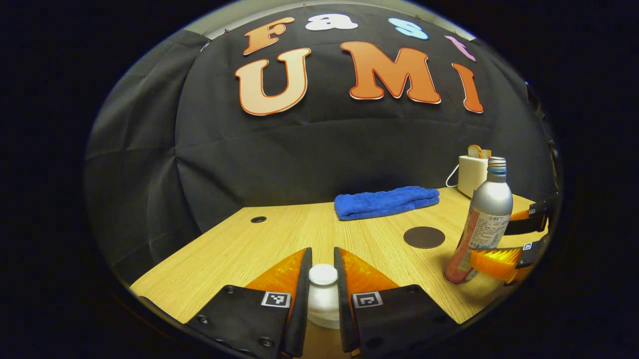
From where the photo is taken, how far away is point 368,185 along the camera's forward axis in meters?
0.575

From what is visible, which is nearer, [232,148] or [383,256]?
[383,256]

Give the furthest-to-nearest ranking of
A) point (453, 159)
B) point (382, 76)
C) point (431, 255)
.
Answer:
point (453, 159) > point (382, 76) > point (431, 255)

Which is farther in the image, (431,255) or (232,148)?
(232,148)

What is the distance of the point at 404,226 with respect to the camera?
34.6 centimetres

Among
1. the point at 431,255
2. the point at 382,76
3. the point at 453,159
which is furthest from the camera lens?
the point at 453,159

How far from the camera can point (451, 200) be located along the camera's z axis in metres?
0.417

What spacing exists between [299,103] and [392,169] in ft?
1.390

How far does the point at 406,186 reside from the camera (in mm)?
550

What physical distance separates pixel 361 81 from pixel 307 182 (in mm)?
467

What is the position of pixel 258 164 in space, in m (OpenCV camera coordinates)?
(-0.243, -0.079, 0.589)

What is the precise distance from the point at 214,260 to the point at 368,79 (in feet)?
2.397

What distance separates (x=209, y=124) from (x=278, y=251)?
0.611m

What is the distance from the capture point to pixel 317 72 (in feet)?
1.430

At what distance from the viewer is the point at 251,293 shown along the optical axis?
0.199 feet

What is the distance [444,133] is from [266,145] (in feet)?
2.209

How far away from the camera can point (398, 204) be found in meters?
0.440

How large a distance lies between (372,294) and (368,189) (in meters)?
0.542

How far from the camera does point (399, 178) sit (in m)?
0.544

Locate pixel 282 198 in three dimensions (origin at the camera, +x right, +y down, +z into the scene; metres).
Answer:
(-0.157, 0.078, 0.641)

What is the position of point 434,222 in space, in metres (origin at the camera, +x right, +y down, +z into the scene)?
(0.289, 0.117, 0.317)

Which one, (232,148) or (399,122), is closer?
(399,122)

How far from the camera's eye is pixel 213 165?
22.29 inches
